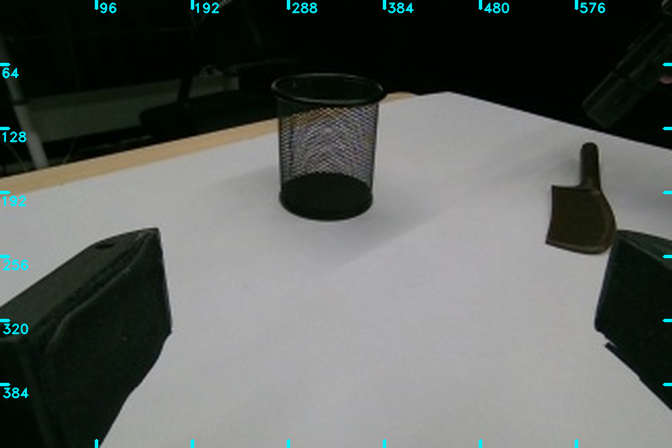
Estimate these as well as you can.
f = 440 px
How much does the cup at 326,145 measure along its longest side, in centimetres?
Roughly 12.5 cm.

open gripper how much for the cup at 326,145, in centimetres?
7.6 cm or so.

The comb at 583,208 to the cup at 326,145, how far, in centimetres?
approx 23.8 cm

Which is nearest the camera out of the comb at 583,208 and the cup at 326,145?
The cup is closest.

